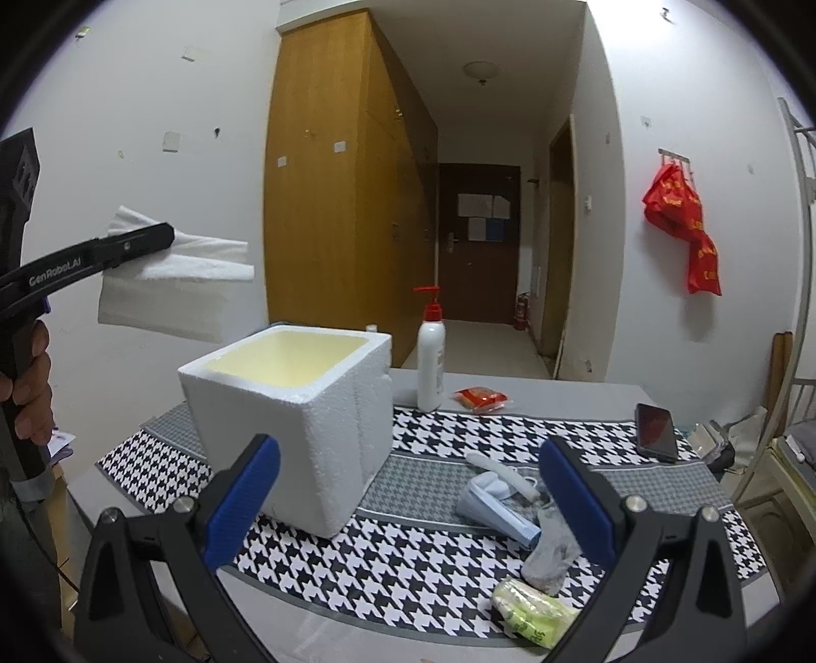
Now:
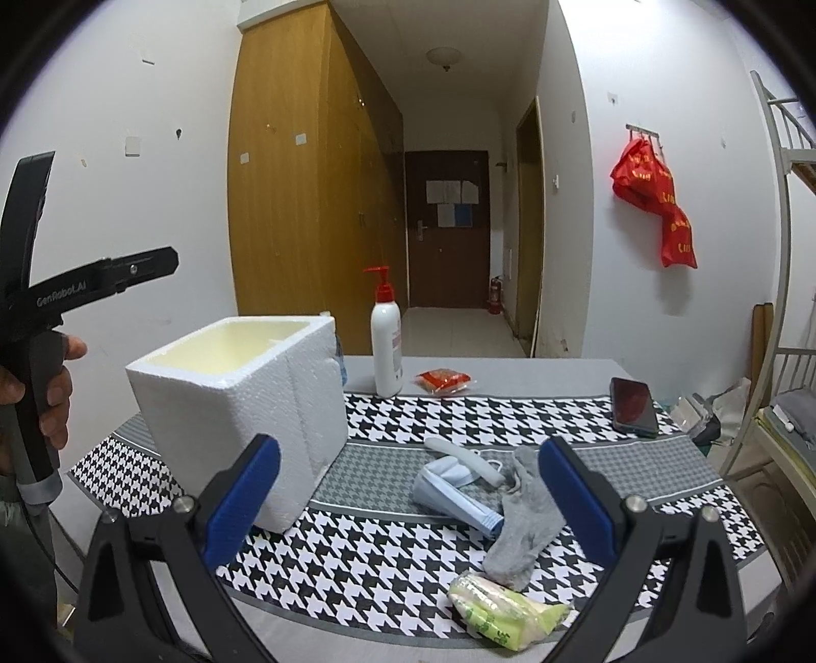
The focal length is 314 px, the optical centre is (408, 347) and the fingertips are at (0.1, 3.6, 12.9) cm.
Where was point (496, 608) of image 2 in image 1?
[534, 610]
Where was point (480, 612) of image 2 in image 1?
[520, 613]
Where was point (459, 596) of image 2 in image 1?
[502, 599]
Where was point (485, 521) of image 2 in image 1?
[525, 532]
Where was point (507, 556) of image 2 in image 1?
[542, 565]
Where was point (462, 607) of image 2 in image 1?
[504, 608]
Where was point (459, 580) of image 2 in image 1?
[502, 584]
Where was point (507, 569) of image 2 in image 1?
[543, 576]
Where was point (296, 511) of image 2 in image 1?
[345, 518]
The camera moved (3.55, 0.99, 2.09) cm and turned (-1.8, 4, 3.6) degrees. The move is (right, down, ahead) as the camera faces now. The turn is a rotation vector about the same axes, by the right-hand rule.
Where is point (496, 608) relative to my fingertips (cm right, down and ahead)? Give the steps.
In image 1: (534, 610)
Lens distortion: too large to triangulate
Depth by eye ≈ 14.7 cm
Right of the camera ≈ 5.8 cm
Down from the camera ≈ 17.4 cm
Offset = (right, down, depth) − fingertips = (5.8, 17.4, 14.7) − (0.1, 3.6, 12.9) = (5.7, 13.8, 1.8) cm
Would the fingertips close on that exact spot? no
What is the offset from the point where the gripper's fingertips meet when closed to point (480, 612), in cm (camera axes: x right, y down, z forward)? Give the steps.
In image 1: (520, 613)
Lens distortion: too large to triangulate
Depth by eye ≈ 15.0 cm
Right of the camera ≈ 4.9 cm
Down from the camera ≈ 17.9 cm
Offset = (right, down, depth) − fingertips = (4.9, 17.9, 15.0) − (0.1, 3.6, 12.9) = (4.8, 14.3, 2.1) cm
Would the fingertips close on that exact spot? no
